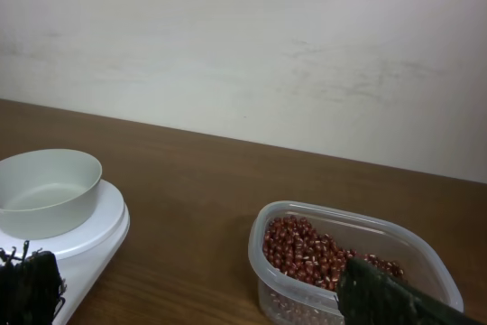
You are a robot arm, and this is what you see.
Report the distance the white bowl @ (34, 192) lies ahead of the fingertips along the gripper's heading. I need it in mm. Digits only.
227
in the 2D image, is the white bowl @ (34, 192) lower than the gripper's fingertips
no
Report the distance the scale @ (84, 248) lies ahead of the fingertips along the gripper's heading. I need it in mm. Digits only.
155
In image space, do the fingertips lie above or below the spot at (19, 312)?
above
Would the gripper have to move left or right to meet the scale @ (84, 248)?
left
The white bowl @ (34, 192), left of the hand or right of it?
left
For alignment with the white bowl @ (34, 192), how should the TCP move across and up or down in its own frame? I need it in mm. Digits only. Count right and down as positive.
-203, 107
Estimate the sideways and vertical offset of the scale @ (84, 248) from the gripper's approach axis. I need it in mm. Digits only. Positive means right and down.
-119, 127
